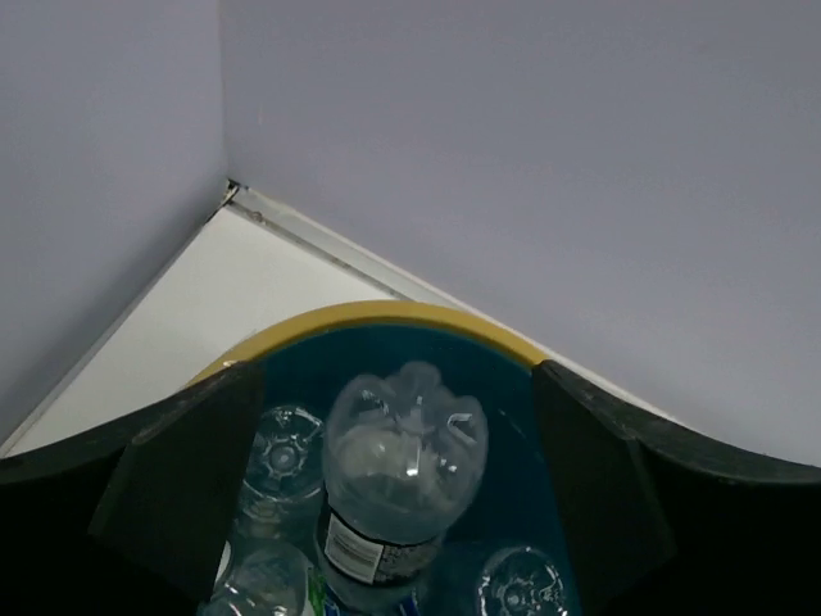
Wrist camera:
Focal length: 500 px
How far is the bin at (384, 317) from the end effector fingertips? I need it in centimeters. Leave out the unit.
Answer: 10.1
